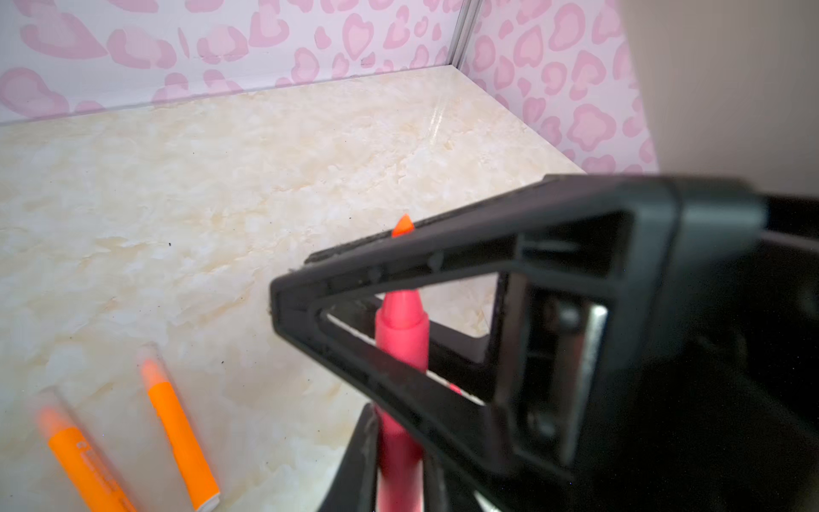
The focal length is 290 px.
Once the image is turned upside down by a half-turn rotation, is the orange marker pen seen at (x=203, y=489) on the left or right of the pink pen seen at (x=402, y=321)? -> right
Should the photographer's focus distance for the orange marker pen seen at (x=203, y=489) be set farther or nearer compared with that for the pink pen seen at (x=402, y=321)? -> farther
Right or left: which direction should I push the orange marker pen seen at (x=203, y=489) to close its gap with the photo's centre line? -> right
If the pink pen seen at (x=402, y=321) and the orange marker pen seen at (x=203, y=489) were slid sideways until both sat on one line of sight from the camera, which would block the view of the other, the orange marker pen seen at (x=203, y=489) or the pink pen seen at (x=402, y=321)? -> the pink pen
